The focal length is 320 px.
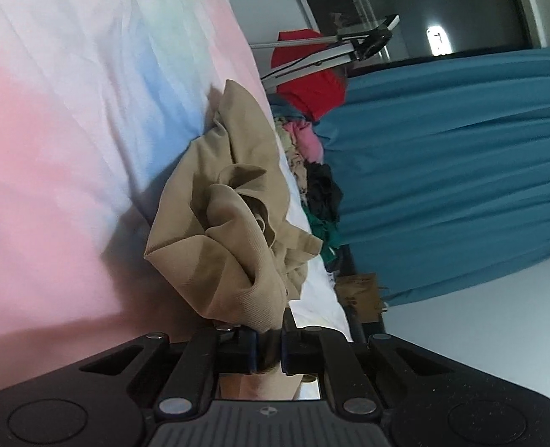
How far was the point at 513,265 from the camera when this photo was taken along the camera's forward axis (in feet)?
6.166

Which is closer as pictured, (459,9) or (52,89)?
(52,89)

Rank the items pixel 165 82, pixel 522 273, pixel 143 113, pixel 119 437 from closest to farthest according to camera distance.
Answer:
pixel 119 437, pixel 143 113, pixel 165 82, pixel 522 273

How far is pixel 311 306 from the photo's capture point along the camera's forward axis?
601mm

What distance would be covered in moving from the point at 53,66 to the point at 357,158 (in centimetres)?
170.2

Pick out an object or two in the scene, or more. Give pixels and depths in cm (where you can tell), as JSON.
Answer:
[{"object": "cardboard box", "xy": [363, 295], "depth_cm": 181.9}, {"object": "metal rack", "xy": [312, 63], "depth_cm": 100.6}, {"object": "blue curtain", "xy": [456, 177], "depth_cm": 165.9}, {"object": "crumpled tan garment", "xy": [224, 240]}]

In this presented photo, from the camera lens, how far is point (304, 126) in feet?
4.598

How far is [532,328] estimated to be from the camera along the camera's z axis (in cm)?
146.3

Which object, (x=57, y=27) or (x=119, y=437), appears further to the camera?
(x=57, y=27)

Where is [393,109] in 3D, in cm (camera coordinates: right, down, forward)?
(61.7, -60.3, 148.9)

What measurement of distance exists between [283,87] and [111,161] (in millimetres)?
1215

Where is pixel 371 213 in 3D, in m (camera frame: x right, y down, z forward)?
(0.581, -0.063, 1.834)

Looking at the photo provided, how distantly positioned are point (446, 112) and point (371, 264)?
108.5cm

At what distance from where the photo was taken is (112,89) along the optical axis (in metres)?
0.186

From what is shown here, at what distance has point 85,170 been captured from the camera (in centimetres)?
15.2

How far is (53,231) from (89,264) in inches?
1.05

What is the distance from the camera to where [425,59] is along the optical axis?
1.475 meters

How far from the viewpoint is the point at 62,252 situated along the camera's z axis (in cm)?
12.6
